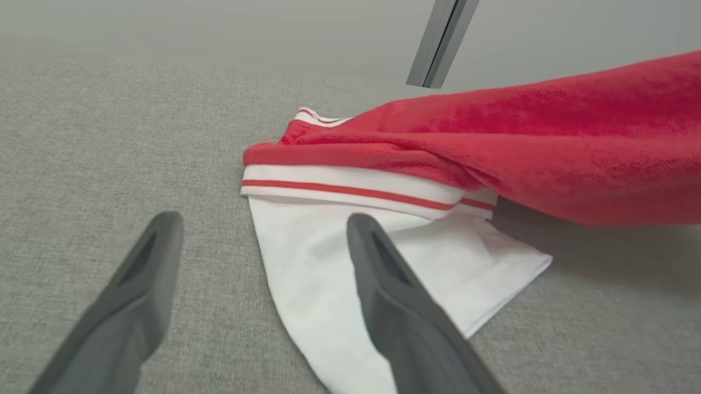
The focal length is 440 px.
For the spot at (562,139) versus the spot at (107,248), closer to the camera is the spot at (107,248).
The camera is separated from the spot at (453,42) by 72.8 cm.
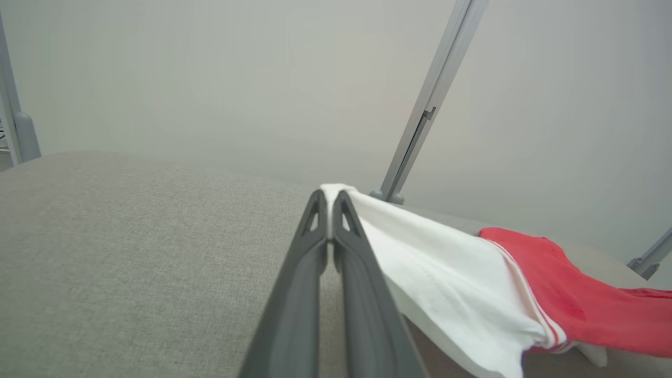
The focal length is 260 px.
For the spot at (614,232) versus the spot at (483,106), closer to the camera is the spot at (483,106).
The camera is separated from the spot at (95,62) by 56.6 cm.
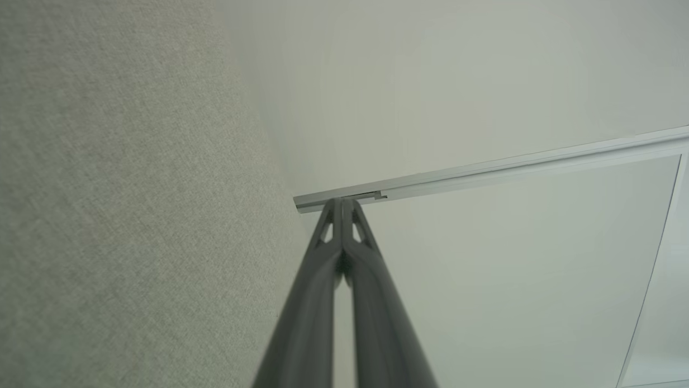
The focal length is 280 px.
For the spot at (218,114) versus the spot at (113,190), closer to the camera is the spot at (113,190).
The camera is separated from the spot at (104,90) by 16.4 cm.
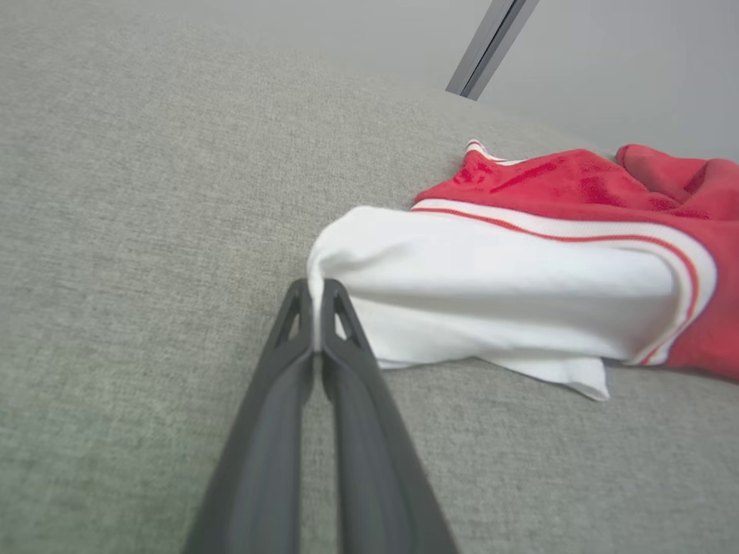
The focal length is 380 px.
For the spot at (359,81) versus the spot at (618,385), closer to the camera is the spot at (618,385).
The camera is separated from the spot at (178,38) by 23.4 cm.
